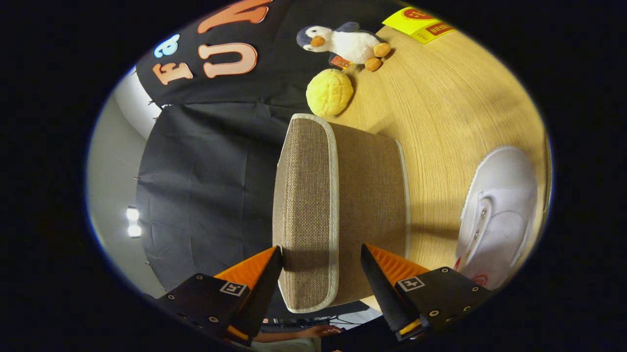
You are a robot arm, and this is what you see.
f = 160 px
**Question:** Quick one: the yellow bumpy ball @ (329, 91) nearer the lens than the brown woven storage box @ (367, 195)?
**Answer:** no

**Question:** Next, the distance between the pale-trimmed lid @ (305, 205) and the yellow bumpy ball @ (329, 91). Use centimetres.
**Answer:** 35.6

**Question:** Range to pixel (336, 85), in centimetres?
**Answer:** 33.6

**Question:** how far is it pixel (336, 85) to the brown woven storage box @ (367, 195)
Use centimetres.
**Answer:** 33.5

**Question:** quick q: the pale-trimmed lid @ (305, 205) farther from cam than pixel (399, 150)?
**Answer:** no

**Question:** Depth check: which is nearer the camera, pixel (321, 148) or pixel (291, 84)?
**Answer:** pixel (321, 148)

